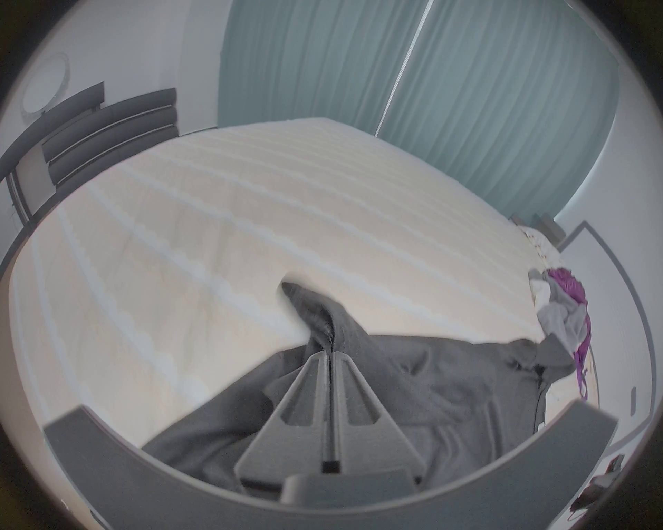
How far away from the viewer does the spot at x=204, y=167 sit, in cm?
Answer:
25.1 centimeters
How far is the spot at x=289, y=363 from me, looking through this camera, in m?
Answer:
0.119 meters
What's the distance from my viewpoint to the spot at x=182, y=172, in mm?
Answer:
228 millimeters
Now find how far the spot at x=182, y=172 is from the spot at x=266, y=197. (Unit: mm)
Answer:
172 millimeters
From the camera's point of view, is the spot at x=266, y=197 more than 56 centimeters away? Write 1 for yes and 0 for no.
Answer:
0
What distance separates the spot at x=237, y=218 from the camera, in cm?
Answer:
19.6 centimeters
